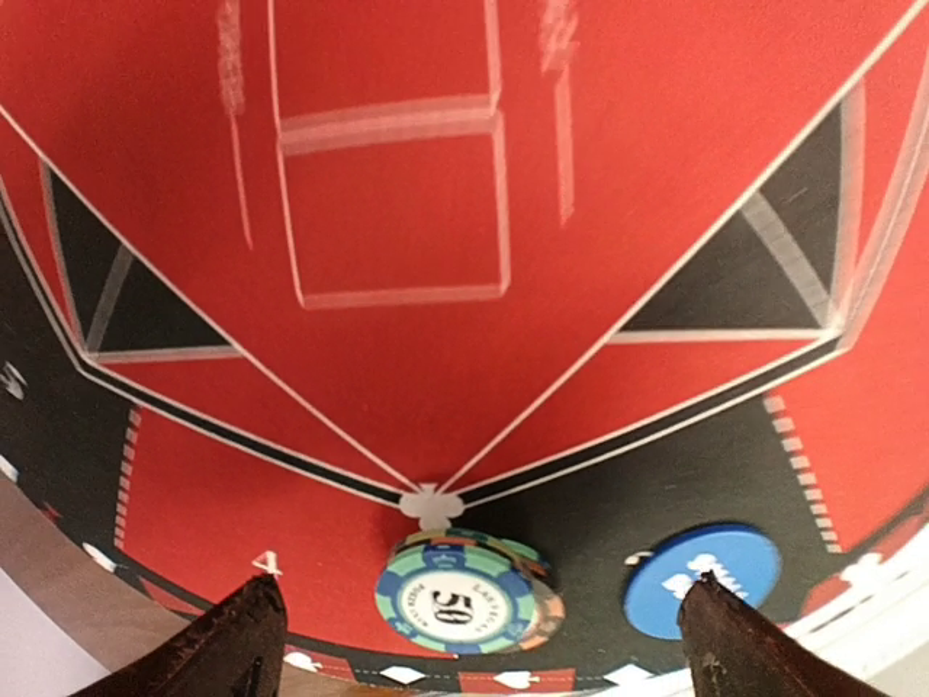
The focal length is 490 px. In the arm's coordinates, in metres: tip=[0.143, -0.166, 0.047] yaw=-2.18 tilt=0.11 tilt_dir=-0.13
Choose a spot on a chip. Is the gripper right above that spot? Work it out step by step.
Chip: pixel (459, 598)
Spot straight below the gripper: (485, 574)
Gap right in the picture ≈ -0.006 m
Gap up in the picture ≈ -0.009 m
Picture right, in the arm's axes = (cos(yaw), sin(yaw)) = (cos(-2.18), sin(-2.18)) = (-0.572, -0.820)
Picture up, in the arm's axes = (-sin(yaw), cos(yaw)) = (0.820, -0.572)
Move = gap right × picture right + gap up × picture up = -0.006 × (-0.572, -0.820) + (-0.009) × (0.820, -0.572) = (-0.004, 0.010) m
Goal = tip + move = (0.143, -0.166) + (-0.004, 0.010) = (0.139, -0.156) m
Distance to move = √((-0.004)² + 0.010²) = 0.011 m
Lined up (within 0.02 m)? 0.011 < 0.02, so yes
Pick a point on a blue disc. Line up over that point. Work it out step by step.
Blue disc: pixel (743, 559)
Spot straight below the gripper: (485, 574)
Gap right in the picture ≈ 0.075 m
Gap up in the picture ≈ -0.015 m (as if seen from straight overhead; perspective puts the point's pixel above the landing spot)
Picture right, in the arm's axes = (cos(yaw), sin(yaw)) = (cos(-2.18), sin(-2.18)) = (-0.572, -0.820)
Picture up, in the arm's axes = (-sin(yaw), cos(yaw)) = (0.820, -0.572)
Move = gap right × picture right + gap up × picture up = 0.075 × (-0.572, -0.820) + (-0.015) × (0.820, -0.572) = (-0.055, -0.053) m
Goal = tip + move = (0.143, -0.166) + (-0.055, -0.053) = (0.088, -0.219) m
Distance to move = √((-0.055)² + (-0.053)²) = 0.076 m
Lined up before moving (within 0.02 m)? 0.076 ≥ 0.02, so no
